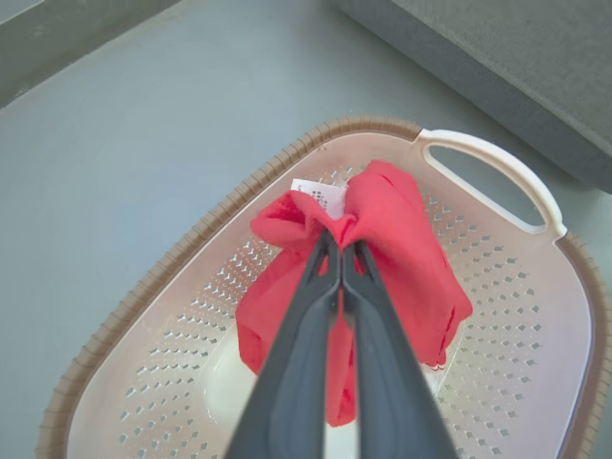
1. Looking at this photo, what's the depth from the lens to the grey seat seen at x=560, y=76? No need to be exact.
24 centimetres
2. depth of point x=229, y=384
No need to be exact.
28 centimetres
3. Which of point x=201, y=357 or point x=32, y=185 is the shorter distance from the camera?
Point x=201, y=357
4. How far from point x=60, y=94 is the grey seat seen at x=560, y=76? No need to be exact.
54 centimetres
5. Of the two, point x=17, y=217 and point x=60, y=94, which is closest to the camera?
Point x=17, y=217
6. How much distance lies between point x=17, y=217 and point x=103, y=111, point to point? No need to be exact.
15 centimetres
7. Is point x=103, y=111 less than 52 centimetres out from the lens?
Yes
